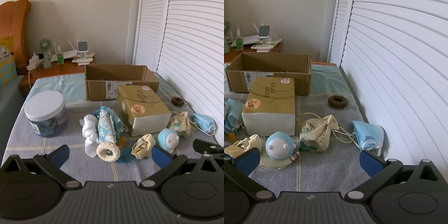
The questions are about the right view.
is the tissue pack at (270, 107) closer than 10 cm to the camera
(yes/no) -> No.
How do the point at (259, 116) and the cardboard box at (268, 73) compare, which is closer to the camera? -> That would be the point at (259, 116).
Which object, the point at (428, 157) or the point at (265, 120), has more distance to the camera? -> the point at (265, 120)
